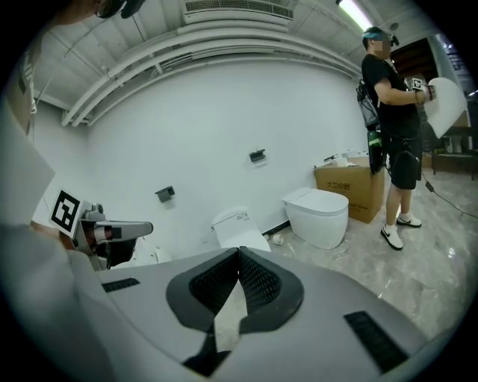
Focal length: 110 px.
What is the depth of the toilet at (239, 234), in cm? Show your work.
Actual span: about 38.5 cm
Endpoints: (219, 242), (257, 227)
Span in the image = sqrt((257 - 219)^2 + (242 - 227)^2) = 41 px
Distance = focal length * actual span / span in the image = 110 * 38.5 / 41 = 103.3 cm
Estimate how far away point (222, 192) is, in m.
1.274
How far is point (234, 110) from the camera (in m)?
1.141
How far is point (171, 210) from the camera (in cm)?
119.6
